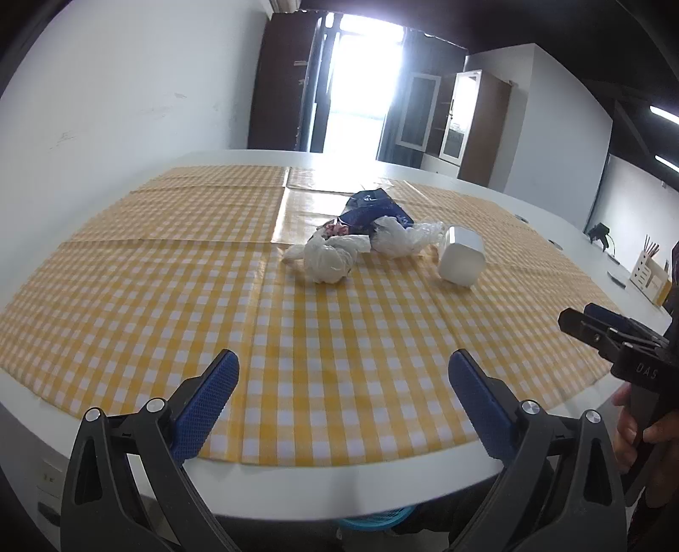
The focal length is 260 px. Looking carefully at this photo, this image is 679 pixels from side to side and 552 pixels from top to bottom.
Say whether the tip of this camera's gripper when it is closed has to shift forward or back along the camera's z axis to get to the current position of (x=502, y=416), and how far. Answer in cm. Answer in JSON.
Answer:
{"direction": "back", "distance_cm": 6.8}

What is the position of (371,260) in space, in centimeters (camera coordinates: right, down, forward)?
(3.6, -2.8, 33.7)

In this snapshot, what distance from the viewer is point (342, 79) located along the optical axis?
2.71 metres

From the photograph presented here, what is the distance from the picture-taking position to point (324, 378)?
186 mm

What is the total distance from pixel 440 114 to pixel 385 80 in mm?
966

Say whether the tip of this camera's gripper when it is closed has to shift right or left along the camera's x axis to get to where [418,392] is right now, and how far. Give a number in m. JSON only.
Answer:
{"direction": "right", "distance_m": 0.059}

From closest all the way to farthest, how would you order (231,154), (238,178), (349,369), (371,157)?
(349,369) → (238,178) → (231,154) → (371,157)

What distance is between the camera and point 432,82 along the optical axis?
2416 millimetres

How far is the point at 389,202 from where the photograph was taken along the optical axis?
348 millimetres

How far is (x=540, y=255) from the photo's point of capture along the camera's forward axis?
0.52m

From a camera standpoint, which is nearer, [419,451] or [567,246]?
[419,451]

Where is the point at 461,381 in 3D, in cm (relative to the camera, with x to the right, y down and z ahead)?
(4.8, 4.1, 9.4)

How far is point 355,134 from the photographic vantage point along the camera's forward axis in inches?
126.39

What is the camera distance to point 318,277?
272mm

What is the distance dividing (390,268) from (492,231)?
405mm

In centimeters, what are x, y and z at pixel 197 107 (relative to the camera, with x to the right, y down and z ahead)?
(-71.3, -85.5, 91.9)

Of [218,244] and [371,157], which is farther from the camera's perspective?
[371,157]

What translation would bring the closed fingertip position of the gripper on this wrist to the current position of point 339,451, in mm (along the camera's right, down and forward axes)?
(-2, 72, 10)

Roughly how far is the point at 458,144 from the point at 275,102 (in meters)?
1.84

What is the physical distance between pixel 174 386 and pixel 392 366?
172mm

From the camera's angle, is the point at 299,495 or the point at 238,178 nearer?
the point at 299,495

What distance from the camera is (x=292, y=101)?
1888 mm

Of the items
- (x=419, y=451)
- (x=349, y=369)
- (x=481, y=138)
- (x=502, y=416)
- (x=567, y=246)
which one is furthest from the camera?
(x=481, y=138)

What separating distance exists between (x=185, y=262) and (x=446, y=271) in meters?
0.33

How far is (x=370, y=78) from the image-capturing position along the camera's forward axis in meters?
2.71

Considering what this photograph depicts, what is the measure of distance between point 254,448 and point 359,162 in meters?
1.04

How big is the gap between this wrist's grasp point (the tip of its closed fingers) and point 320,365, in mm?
73
